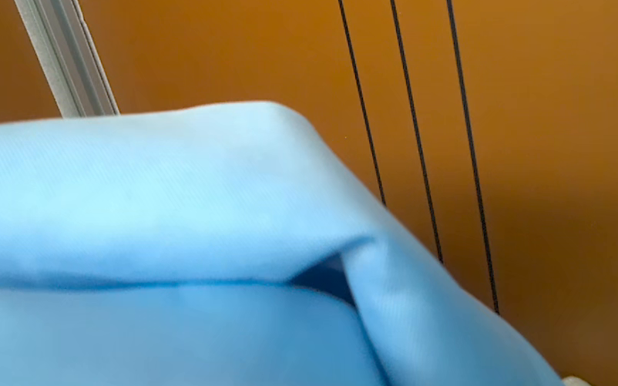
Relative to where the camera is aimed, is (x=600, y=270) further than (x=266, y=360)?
Yes

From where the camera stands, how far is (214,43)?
413 mm

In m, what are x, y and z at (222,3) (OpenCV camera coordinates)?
(-0.068, -0.139, 0.385)

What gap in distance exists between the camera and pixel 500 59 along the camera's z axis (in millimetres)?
283

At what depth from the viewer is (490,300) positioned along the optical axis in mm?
381

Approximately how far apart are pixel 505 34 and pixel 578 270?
0.466 feet

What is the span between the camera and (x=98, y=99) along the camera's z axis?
1.800 ft

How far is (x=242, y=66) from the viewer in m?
0.41

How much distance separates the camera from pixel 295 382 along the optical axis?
0.244 ft

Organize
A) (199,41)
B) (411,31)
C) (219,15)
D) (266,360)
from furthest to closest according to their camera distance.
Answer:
(199,41)
(219,15)
(411,31)
(266,360)

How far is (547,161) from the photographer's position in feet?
0.98

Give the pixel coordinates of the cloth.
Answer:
(48, 321)

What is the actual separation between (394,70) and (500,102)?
0.220 feet

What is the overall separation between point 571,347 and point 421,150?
0.487 ft

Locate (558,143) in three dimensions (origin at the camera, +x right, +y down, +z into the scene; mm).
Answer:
(136, -27, 291)

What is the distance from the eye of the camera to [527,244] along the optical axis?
338 millimetres

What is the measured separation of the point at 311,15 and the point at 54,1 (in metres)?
0.31

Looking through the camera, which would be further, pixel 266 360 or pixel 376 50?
pixel 376 50
